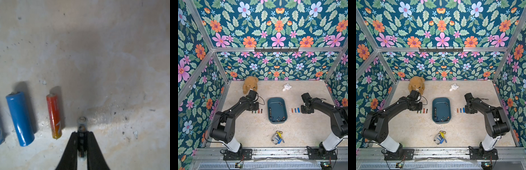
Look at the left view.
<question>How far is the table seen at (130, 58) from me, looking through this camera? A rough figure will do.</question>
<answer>10 cm</answer>
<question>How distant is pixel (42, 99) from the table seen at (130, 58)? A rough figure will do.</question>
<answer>10 cm</answer>
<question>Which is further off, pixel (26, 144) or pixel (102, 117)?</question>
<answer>pixel (102, 117)</answer>
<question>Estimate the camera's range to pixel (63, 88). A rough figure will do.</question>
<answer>10 cm</answer>
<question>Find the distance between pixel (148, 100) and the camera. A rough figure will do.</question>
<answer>12 cm</answer>
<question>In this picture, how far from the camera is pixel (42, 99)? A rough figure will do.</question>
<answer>9 cm</answer>
